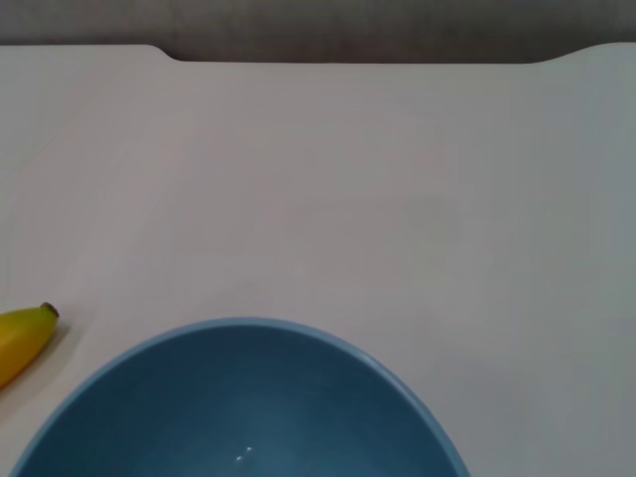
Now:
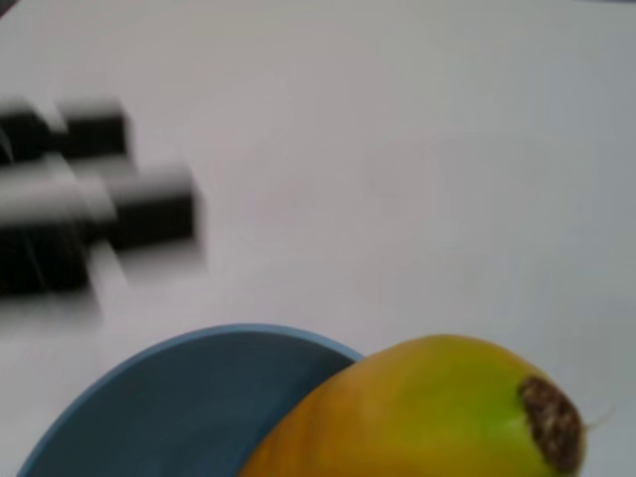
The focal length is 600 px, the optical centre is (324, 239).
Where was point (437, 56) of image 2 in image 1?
[238, 117]
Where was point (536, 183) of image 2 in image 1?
[312, 219]
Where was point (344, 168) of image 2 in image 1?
[151, 220]
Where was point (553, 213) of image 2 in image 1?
[323, 242]
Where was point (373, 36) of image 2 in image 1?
[183, 102]
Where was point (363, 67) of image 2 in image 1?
[173, 130]
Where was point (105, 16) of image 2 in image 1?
out of view
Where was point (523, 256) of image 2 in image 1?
[297, 282]
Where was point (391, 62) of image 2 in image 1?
[198, 124]
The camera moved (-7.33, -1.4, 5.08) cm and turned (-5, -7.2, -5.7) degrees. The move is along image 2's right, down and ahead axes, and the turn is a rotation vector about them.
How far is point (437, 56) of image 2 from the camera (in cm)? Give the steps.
Same point in image 1: (238, 117)
Lens distortion: small
Without the rotation = (238, 117) rotated by (5, 7.2, 5.7) degrees = (328, 58)
Parallax in x = 328 - 437 = -109 px
Pixels from centre = 328 - 324 = 4 px
Depth = (focal length · move right - pixels from centre · move ahead) / parallax = (600 · (-7.33) - 4 · 5.08) / (-109) = (-4398 - 20.32) / (-109) = -4418.32 / (-109) = 40.5 cm
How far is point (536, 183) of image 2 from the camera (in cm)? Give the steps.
Same point in image 1: (312, 219)
Lens distortion: small
Without the rotation = (312, 219) rotated by (5, 7.2, 5.7) degrees = (392, 169)
Parallax in x = 392 - 536 = -144 px
Pixels from centre = 392 - 324 = 68 px
Depth = (focal length · move right - pixels from centre · move ahead) / parallax = (600 · (-7.33) - 68 · 5.08) / (-144) = (-4398 - 345.44) / (-144) = -4743.44 / (-144) = 32.9 cm
